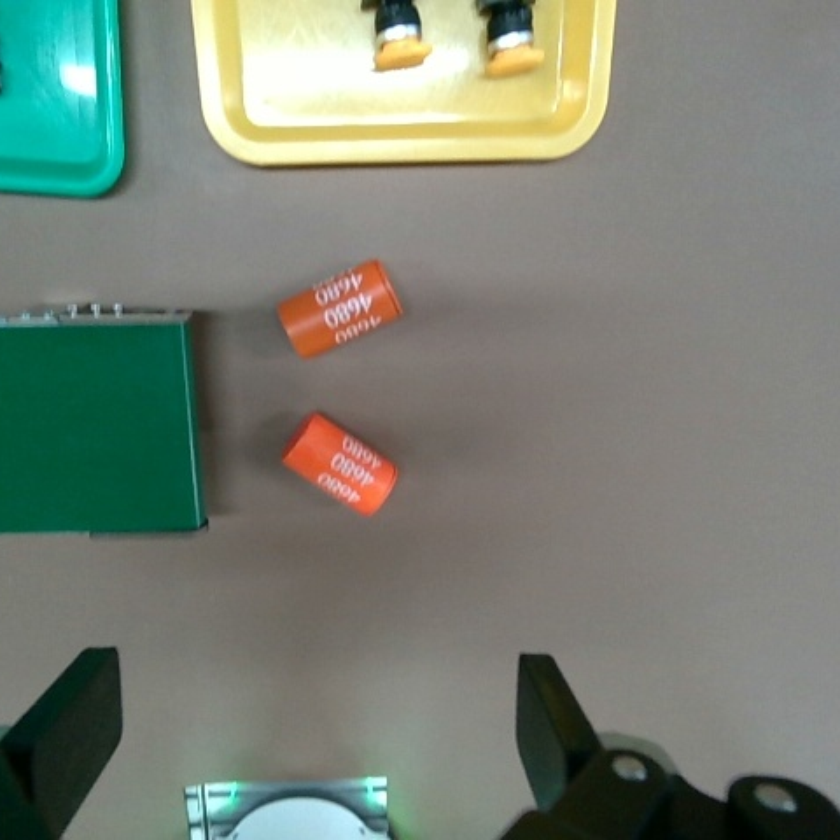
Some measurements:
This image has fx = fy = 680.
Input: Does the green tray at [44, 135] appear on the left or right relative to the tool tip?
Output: Left
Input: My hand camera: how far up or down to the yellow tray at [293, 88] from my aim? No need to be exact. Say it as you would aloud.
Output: Up twenty-five centimetres
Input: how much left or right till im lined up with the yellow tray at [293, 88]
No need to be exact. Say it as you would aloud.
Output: Left four centimetres
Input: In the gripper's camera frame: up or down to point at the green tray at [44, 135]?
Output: Up
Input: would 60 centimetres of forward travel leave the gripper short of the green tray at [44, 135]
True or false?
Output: False
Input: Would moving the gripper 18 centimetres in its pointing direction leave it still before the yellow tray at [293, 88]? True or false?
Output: True
